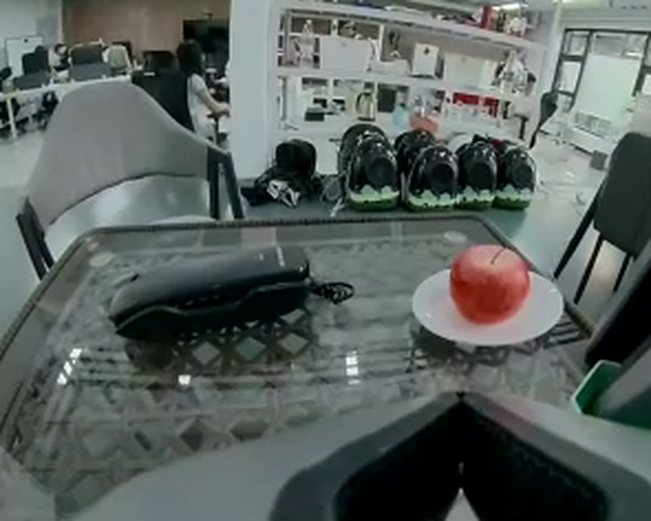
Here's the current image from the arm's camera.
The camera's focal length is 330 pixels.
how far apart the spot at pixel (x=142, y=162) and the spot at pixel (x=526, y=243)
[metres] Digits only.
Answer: 1.79
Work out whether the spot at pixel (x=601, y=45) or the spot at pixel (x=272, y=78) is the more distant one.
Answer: spot at pixel (x=601, y=45)
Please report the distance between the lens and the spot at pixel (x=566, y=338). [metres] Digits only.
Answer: 0.29
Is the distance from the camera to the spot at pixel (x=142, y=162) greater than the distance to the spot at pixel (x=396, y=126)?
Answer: No
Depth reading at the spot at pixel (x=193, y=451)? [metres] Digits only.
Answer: 0.24
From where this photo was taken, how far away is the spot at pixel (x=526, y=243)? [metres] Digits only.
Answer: 1.64
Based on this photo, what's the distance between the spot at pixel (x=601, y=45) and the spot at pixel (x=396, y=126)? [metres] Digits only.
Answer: 4.83
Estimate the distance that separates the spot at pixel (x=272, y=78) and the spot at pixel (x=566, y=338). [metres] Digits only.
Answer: 2.24
